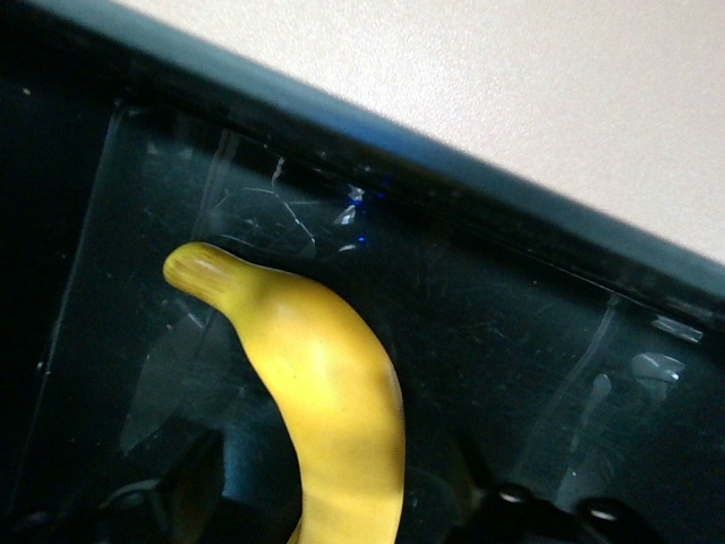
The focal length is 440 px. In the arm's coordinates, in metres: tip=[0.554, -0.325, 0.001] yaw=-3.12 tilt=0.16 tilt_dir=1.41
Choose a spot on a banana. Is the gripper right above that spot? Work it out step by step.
Banana: pixel (325, 371)
Where the gripper would land: (338, 443)
Error right in the picture ≈ 0.001 m
Error up in the picture ≈ 0.046 m
Picture right, in the arm's axes = (cos(yaw), sin(yaw)) = (cos(-3.12), sin(-3.12)) = (-1.000, -0.022)
Picture up, in the arm's axes = (-sin(yaw), cos(yaw)) = (0.022, -1.000)
Move = error right × picture right + error up × picture up = 0.001 × (-1.000, -0.022) + 0.046 × (0.022, -1.000) = (0.000, -0.046) m
Goal = tip + move = (0.554, -0.325) + (0.000, -0.046) = (0.554, -0.371) m
Distance to move = √(0.000² + (-0.046)²) = 0.046 m
Lined up (within 0.02 m)? 0.046 ≥ 0.02, so no
